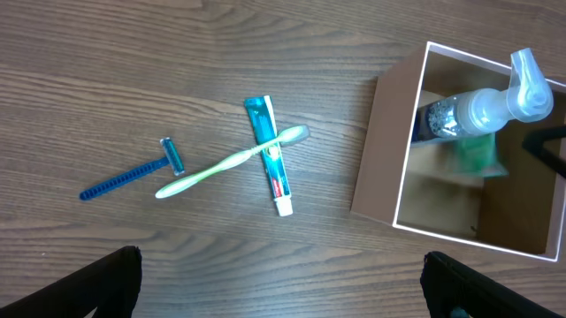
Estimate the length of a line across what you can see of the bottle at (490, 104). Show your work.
Physical size ≈ 13.6 cm
Edges: (415, 144), (543, 77)
Size in the image = √((543 − 415)² + (144 − 77)²) = 144 px
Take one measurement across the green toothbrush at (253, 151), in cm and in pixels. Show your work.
Physical size ≈ 19.0 cm
Edges: (156, 193), (308, 128)
Size in the image = √((308 − 156)² + (193 − 128)²) = 165 px
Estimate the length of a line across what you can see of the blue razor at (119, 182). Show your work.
Physical size ≈ 11.3 cm
Edges: (84, 200), (177, 153)
Size in the image = √((177 − 84)² + (200 − 153)²) = 104 px
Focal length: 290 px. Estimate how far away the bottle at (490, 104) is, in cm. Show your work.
Depth = focal length × physical size / size in the image = 290 × 13.6 / 144 = 27.4 cm
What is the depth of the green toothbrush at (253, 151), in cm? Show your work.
Depth = focal length × physical size / size in the image = 290 × 19.0 / 165 = 33.4 cm
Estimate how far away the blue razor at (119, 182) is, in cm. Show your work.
Depth = focal length × physical size / size in the image = 290 × 11.3 / 104 = 31.5 cm
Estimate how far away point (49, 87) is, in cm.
31.9
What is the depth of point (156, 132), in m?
0.33
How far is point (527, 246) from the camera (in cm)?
31.7
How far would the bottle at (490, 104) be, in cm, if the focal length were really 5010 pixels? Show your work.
Depth = focal length × physical size / size in the image = 5010 × 13.6 / 144 = 473.2 cm
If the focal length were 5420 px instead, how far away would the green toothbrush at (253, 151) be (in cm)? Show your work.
Depth = focal length × physical size / size in the image = 5420 × 19.0 / 165 = 624.1 cm
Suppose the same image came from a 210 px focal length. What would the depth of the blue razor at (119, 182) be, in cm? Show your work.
Depth = focal length × physical size / size in the image = 210 × 11.3 / 104 = 22.8 cm
